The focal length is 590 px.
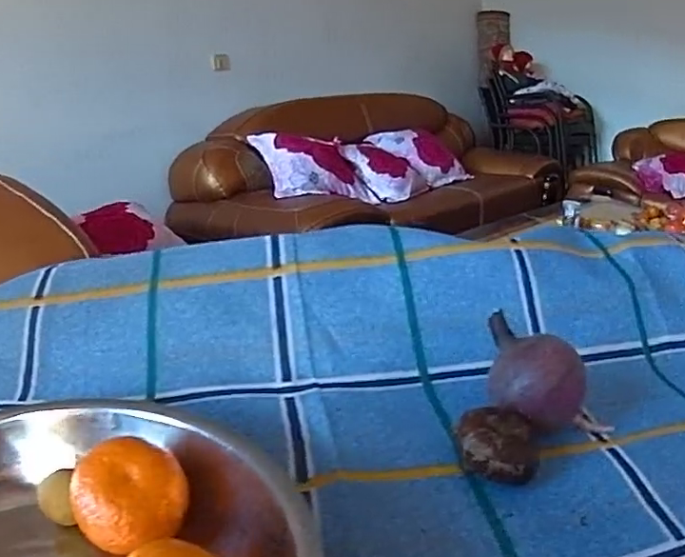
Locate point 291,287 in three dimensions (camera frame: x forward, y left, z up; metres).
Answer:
(0.356, 0.031, -0.005)

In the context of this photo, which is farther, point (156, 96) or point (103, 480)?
point (156, 96)

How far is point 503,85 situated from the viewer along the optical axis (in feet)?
12.759

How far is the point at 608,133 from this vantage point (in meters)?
3.911

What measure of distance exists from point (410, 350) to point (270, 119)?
259.8 cm

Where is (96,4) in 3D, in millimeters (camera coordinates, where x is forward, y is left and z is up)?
(2263, 1020, 1295)

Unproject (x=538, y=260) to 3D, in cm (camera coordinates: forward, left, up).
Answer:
(36.8, -12.8, 1.6)

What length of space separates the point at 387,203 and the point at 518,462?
91.79 inches

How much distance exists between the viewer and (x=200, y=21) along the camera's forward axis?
8.706 ft

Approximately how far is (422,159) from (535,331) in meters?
2.706

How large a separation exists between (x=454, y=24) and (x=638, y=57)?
53.80 inches

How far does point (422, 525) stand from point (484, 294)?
0.172 meters

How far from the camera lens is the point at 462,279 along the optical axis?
0.359 m

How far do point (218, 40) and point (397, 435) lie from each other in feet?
9.360

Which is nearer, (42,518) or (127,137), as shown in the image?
(42,518)

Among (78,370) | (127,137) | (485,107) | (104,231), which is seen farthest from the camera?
(485,107)

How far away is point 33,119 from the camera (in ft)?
7.071

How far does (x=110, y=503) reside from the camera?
191 millimetres

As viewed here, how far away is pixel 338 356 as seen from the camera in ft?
1.099

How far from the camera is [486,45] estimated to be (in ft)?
14.042

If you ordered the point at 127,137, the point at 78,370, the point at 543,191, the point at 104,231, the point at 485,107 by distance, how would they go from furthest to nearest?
the point at 485,107
the point at 543,191
the point at 127,137
the point at 104,231
the point at 78,370

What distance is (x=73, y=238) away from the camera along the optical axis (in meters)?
1.157

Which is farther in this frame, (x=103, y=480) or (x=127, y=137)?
(x=127, y=137)
